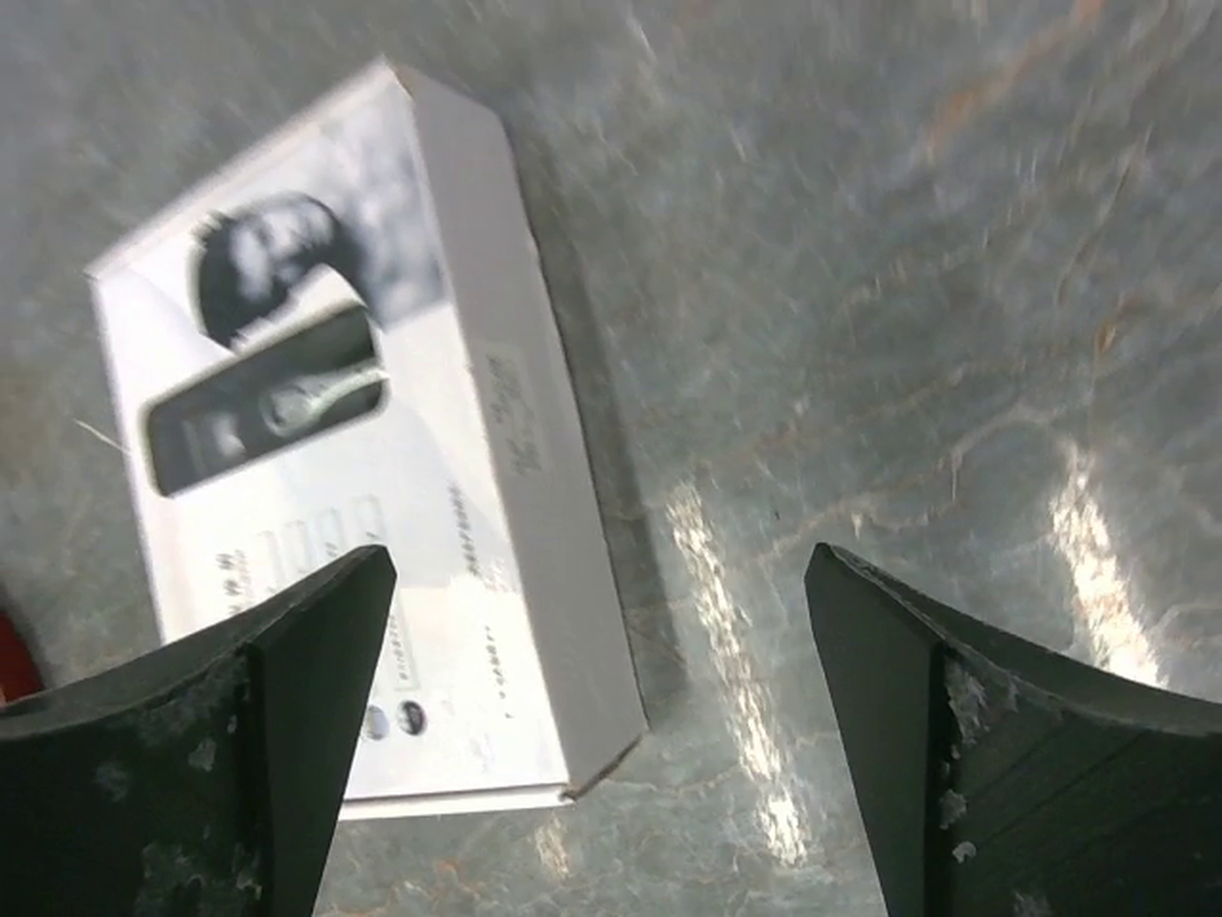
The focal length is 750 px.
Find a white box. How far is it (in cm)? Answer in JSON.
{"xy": [337, 362], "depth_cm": 28.9}
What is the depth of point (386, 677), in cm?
28.2
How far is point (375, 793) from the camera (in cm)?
28.6
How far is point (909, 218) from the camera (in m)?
0.251
